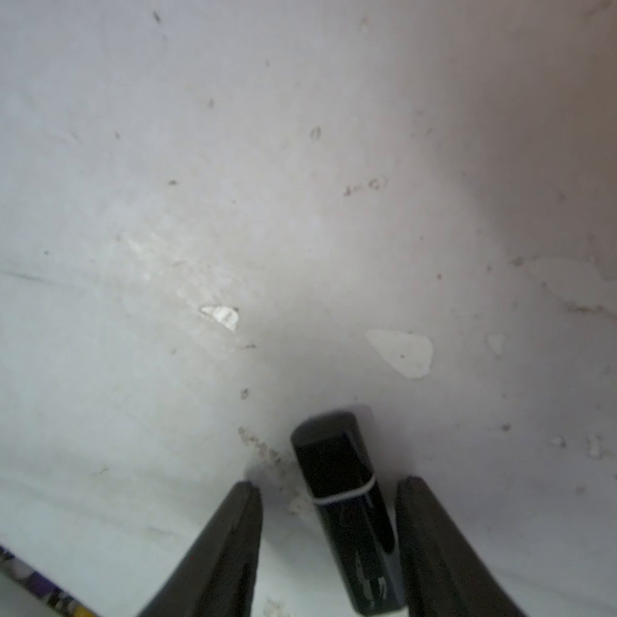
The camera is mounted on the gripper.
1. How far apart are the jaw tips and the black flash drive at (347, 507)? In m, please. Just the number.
0.011
